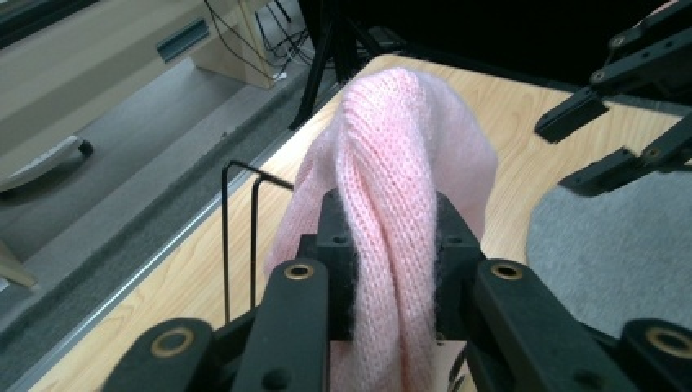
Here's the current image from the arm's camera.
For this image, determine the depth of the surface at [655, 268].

29.6 cm.

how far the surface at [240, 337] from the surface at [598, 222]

36.4 cm.

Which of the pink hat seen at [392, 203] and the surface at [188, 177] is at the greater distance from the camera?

The surface at [188, 177].

